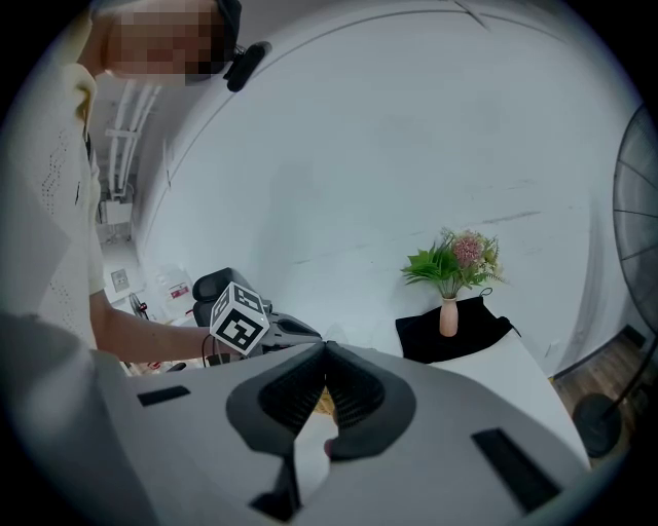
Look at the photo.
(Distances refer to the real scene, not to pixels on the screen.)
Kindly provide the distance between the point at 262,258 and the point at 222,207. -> around 41.0 cm
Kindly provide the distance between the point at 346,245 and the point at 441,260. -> around 31.3 cm
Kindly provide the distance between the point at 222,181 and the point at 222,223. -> around 24.1 cm
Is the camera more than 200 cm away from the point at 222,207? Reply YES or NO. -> NO
